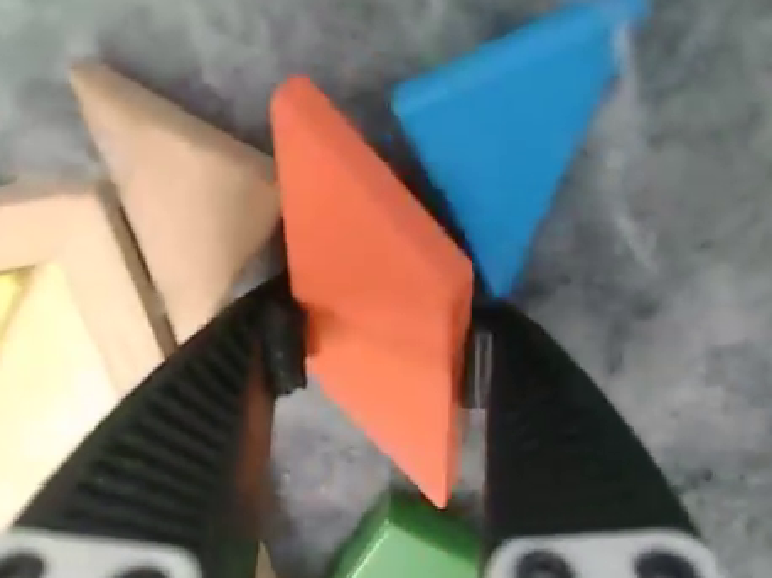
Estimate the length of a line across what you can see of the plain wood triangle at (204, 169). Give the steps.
Actual size ≈ 2.1 cm
Opposite edges: (123, 204), (255, 149)
Apparent size = √((255 - 123)² + (204 - 149)²) = 143 px
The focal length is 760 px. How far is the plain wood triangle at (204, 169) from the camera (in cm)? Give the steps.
Distance = focal length · actual size / apparent size = 760 · 2.1 / 143 = 11.2 cm
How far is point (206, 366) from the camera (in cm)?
10.2
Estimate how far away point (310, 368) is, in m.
0.122
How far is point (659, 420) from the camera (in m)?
0.125
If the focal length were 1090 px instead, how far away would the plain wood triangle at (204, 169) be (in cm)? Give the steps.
Distance = focal length · actual size / apparent size = 1090 · 2.1 / 143 = 16.0 cm
